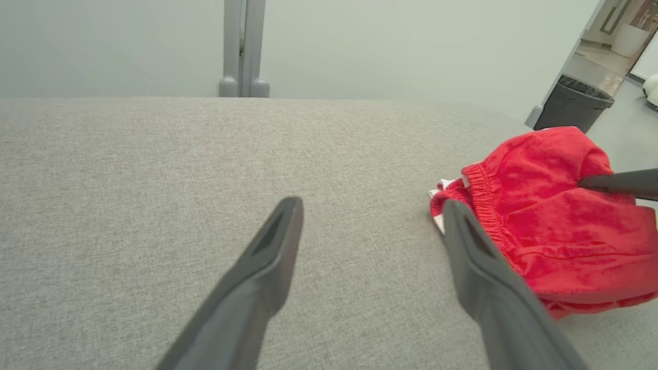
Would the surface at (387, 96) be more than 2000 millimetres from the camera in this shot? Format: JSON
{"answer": false}
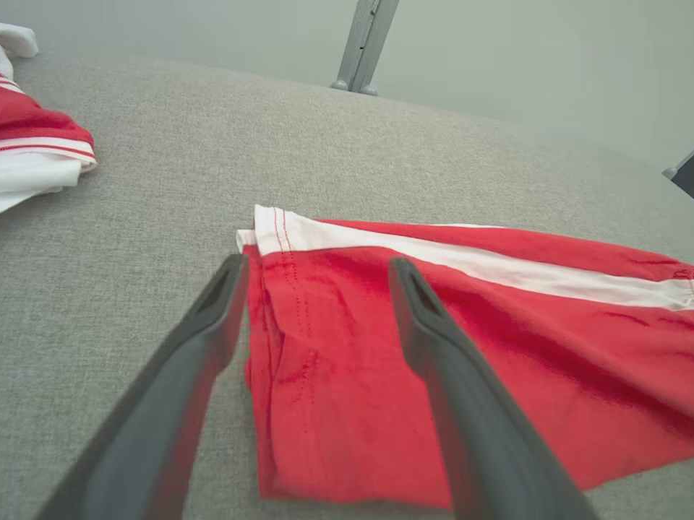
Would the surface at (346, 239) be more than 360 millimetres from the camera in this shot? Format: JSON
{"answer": false}
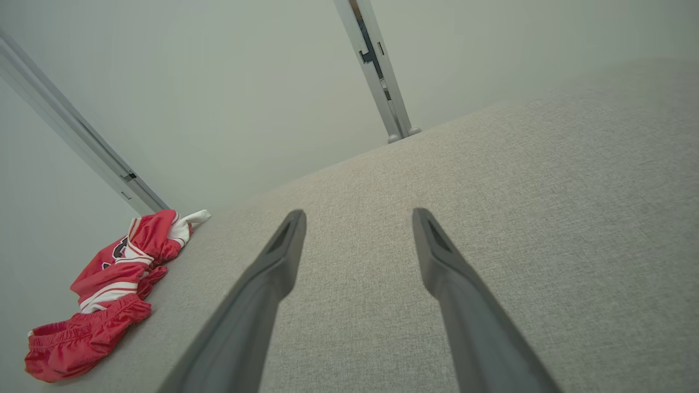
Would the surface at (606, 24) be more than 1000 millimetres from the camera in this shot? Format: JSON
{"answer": false}
